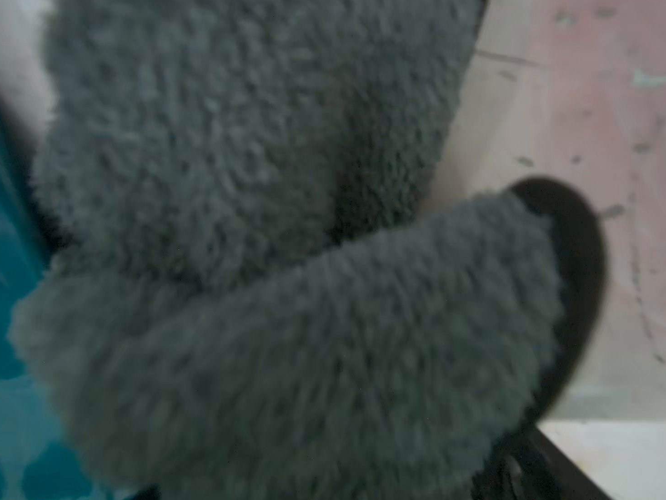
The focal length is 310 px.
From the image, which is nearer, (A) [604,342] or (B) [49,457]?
(A) [604,342]

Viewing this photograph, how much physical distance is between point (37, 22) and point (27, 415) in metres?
0.104

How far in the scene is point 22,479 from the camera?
0.366 ft

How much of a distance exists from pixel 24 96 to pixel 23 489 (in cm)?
11.8

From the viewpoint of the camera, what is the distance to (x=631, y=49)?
0.055 metres

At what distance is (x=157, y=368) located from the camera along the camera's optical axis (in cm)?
7.2

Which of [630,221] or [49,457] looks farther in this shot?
[49,457]

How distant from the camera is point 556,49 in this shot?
57 mm

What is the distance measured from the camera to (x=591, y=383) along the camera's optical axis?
88 mm

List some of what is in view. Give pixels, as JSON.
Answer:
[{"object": "cloth", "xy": [282, 264]}]

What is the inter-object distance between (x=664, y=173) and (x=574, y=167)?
0.020 m

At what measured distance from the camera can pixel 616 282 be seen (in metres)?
0.074

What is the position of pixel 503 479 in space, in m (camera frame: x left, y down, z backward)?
(-0.043, 0.054, -0.073)

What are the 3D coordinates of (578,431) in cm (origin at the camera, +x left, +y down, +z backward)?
(-8.4, 5.8, -9.7)

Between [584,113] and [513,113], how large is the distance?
0.57 inches

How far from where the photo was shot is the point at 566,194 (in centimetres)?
6.7

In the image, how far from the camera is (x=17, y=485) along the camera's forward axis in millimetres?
113
